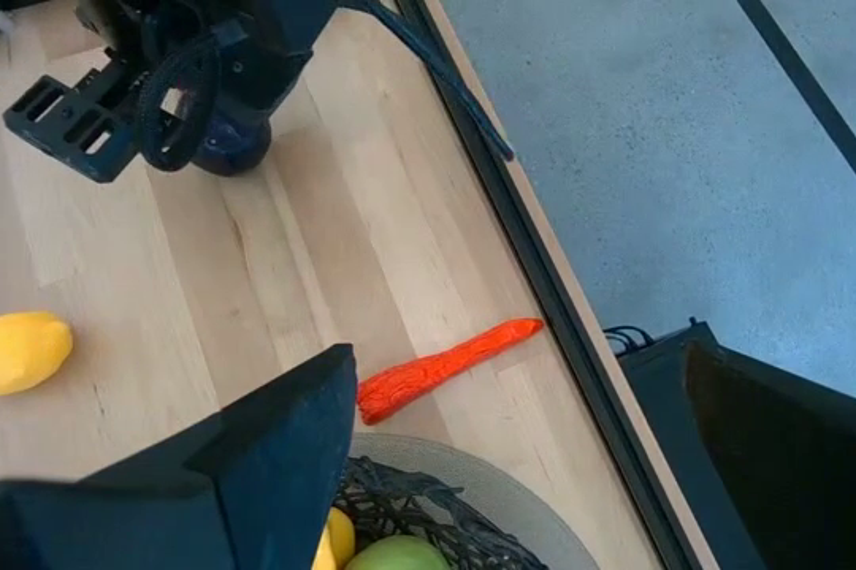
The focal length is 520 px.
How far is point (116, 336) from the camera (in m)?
0.37
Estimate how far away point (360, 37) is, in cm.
44.7
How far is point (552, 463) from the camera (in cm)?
36.6
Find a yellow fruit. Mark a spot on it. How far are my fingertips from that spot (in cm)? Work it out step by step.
Where the fingertips would meet: at (517, 372), depth: about 10.9 cm
Yellow fruit: at (16, 349), depth: about 32.4 cm
Ahead = object depth - fingertip depth = 32.4 - 10.9 = 21.5 cm
Right of the fingertips: about -29.9 cm
Down from the fingertips: about 2.3 cm
Straight-line distance = sqrt(ahead^2 + right^2 + down^2) = sqrt(21.5^2 + (-29.9)^2 + 2.3^2) = 36.9 cm
